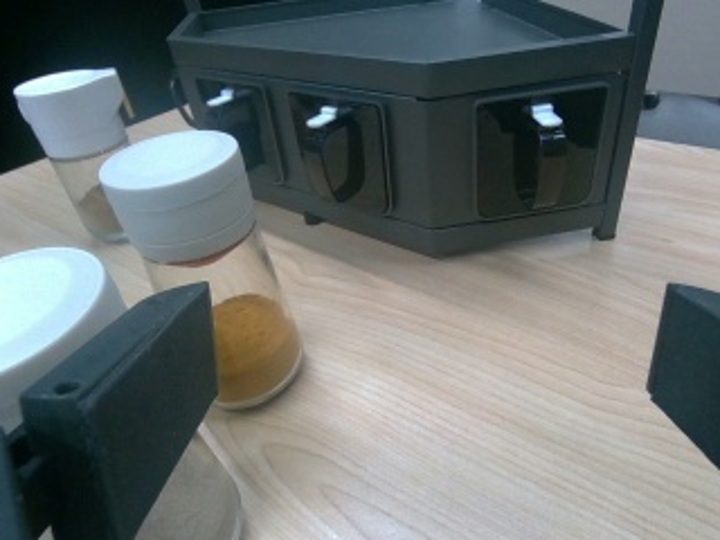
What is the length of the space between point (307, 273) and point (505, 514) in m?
0.204

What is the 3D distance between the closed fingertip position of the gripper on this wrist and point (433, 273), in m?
0.220

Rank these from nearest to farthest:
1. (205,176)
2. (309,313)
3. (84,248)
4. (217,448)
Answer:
(205,176), (217,448), (309,313), (84,248)

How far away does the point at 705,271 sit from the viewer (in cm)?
29.6

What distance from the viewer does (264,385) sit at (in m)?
0.245

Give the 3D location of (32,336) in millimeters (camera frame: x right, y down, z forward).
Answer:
(-76, 16, 119)

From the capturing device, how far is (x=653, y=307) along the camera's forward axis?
0.910 feet

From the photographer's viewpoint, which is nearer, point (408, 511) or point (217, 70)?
point (408, 511)

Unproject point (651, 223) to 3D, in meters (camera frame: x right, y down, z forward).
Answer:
(0.211, -0.033, 0.341)

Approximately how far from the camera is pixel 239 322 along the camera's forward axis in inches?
8.86

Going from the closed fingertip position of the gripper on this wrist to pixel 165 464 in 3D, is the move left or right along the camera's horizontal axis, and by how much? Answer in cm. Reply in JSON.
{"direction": "left", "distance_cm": 4.6}

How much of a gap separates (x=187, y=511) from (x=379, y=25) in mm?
405

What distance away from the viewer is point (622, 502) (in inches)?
7.64

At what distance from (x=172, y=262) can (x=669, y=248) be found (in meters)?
0.307

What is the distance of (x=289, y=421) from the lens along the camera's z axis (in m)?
0.250

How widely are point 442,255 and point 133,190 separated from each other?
21.5cm

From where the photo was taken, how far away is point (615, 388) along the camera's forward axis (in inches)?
9.38

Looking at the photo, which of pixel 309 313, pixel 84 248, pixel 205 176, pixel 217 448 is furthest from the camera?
pixel 84 248

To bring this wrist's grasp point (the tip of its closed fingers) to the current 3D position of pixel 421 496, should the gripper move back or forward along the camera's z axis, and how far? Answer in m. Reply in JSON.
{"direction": "forward", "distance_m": 0.098}

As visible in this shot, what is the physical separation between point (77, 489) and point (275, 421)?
19.4 cm

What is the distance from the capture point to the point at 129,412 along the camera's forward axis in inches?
2.69

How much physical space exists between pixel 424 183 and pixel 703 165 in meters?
0.272

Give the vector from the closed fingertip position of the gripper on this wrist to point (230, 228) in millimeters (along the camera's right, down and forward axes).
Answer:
(-67, -24, 90)

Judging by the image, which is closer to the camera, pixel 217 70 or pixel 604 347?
pixel 604 347

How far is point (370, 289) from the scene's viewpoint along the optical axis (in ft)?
1.066

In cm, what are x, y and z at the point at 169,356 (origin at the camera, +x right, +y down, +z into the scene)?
(-3.0, 1.4, 7.9)

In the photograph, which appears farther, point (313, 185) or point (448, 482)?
point (313, 185)
